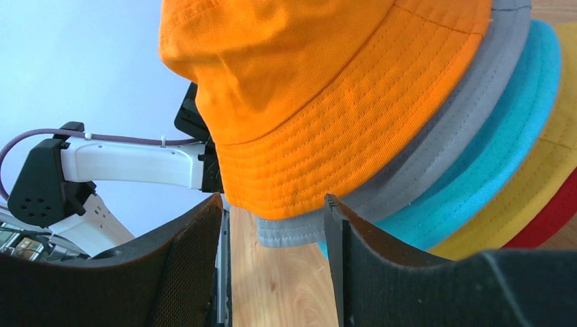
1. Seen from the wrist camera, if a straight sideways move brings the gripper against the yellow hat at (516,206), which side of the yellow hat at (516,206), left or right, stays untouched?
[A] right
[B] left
A
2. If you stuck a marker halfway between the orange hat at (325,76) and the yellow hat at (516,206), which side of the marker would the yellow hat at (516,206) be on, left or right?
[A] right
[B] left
A
